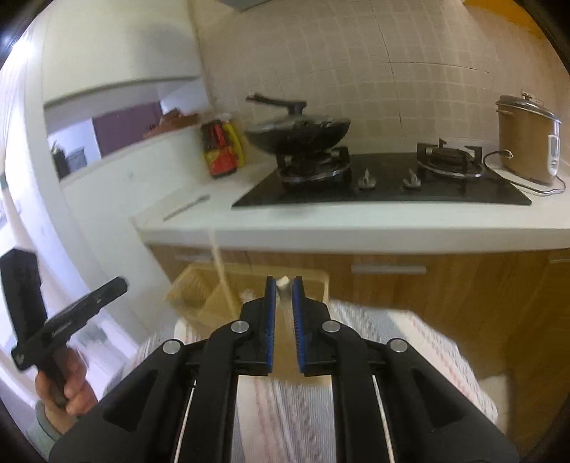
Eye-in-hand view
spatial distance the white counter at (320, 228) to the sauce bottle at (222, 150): 63.9 cm
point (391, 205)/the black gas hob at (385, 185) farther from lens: The black gas hob at (385, 185)
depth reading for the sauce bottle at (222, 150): 81.7 cm
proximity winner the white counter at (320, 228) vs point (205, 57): The white counter at (320, 228)
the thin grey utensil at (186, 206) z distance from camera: 63.2 cm
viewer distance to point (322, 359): 6.8 cm
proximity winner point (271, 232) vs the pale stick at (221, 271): The pale stick at (221, 271)
